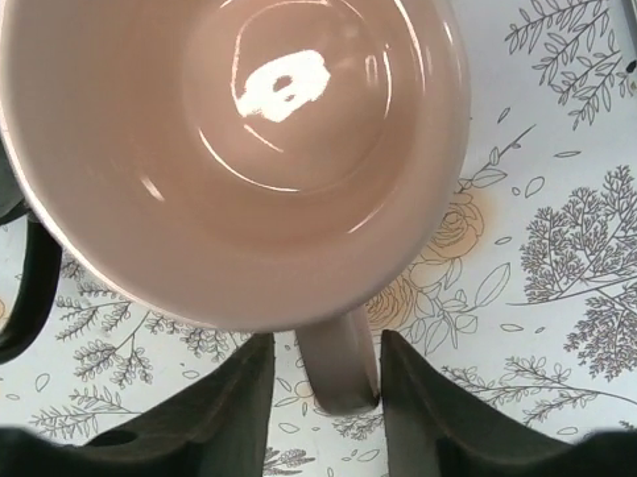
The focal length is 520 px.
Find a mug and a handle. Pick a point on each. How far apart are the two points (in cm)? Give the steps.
Mug: at (235, 128), depth ≈ 13.0 cm
Handle: at (338, 349), depth ≈ 12.1 cm
Offset across the image ≈ 6.0 cm
Depth offset = 13.0 − 12.1 = 0.9 cm
Distance = √(offset across the image² + depth offset²) = √(6.0² + 0.9²) = 6.1 cm
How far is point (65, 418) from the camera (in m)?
0.237
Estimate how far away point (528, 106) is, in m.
0.173
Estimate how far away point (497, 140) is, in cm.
17.8
